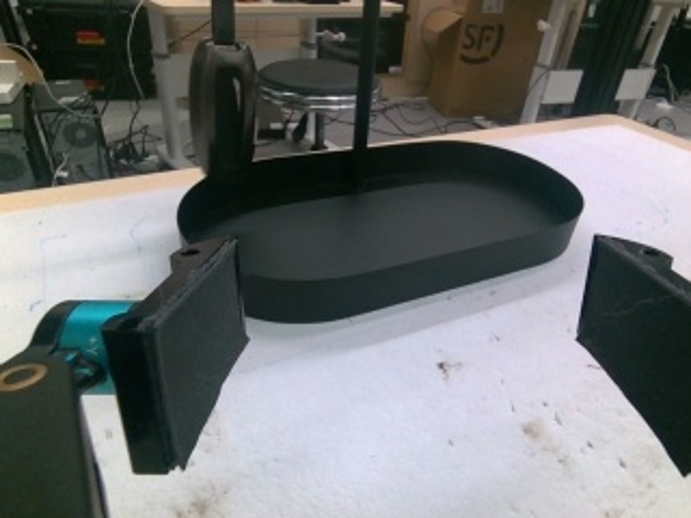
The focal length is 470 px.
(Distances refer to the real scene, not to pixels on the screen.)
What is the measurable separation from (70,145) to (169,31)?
1.648 feet

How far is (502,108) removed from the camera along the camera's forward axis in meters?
2.87

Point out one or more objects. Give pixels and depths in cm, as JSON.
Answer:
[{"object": "black oval tray", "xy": [400, 227], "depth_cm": 35.3}]

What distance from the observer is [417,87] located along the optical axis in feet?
10.02

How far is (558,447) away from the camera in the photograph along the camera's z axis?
201 millimetres

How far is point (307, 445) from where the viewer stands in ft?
0.65

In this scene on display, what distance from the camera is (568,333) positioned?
26.3cm

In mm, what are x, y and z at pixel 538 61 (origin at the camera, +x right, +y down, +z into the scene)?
(962, -983, 2269)

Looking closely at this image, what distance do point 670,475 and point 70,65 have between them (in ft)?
9.21

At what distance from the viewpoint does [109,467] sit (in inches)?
7.33

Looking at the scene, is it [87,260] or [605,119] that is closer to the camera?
[87,260]

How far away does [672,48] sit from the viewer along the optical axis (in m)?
3.29

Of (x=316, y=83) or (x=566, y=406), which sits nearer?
(x=566, y=406)

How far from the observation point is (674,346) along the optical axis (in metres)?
0.07

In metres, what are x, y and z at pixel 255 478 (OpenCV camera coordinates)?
(-0.035, 0.086, 0.185)

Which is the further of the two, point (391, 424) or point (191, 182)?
point (191, 182)

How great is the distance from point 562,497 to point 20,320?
27.2cm

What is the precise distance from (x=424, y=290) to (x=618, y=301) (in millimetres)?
189
